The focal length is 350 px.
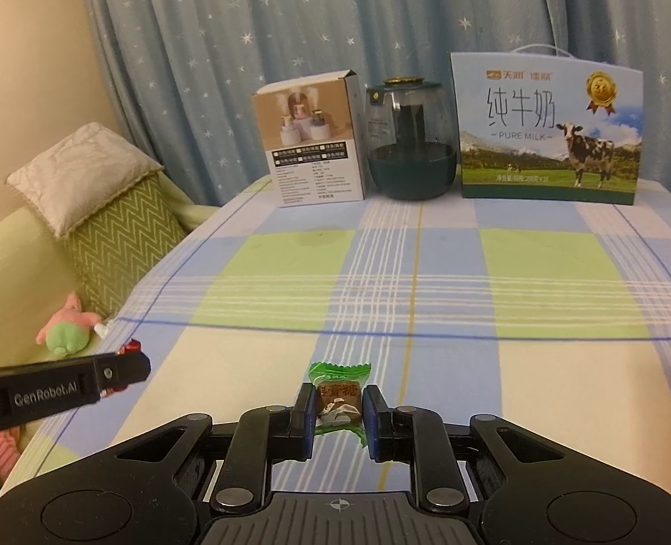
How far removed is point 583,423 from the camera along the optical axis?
185 millimetres

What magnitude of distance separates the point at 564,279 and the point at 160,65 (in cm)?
136.7

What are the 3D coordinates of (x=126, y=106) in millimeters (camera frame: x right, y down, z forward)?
(-839, -695, 1174)

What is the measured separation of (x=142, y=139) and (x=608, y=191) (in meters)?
1.483

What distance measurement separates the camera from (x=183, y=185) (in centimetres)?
133.0

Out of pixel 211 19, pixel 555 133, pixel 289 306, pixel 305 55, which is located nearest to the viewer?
pixel 289 306

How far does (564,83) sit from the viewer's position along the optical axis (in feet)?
1.133

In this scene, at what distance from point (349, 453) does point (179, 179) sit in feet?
4.478

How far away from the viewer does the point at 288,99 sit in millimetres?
459

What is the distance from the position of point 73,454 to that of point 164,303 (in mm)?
211

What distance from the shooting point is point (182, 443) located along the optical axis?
0.072 m

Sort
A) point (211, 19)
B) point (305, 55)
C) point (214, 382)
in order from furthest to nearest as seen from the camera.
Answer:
point (211, 19) → point (305, 55) → point (214, 382)

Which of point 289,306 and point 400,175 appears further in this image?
point 400,175

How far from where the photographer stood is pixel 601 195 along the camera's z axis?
15.93 inches

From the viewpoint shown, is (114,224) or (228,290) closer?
(228,290)

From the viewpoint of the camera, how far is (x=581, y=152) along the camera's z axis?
38.6cm

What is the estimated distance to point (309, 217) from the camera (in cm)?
50.6

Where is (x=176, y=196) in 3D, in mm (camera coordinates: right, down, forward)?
(-597, -297, 1256)

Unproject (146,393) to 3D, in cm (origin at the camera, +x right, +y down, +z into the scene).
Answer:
(-17.4, 10.6, 28.5)

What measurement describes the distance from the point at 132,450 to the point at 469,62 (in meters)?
0.482

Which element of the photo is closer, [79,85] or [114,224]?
[114,224]

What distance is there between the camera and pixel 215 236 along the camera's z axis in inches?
20.44

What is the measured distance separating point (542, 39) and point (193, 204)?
1286 mm
